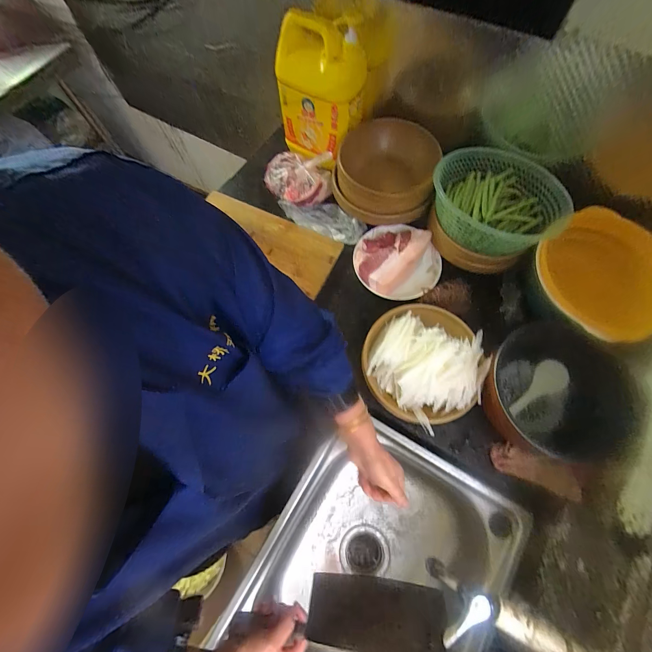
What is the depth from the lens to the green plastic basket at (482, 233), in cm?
65.2
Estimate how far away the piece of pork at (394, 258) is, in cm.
69.0
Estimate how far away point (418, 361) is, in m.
0.539
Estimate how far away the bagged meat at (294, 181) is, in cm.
78.4
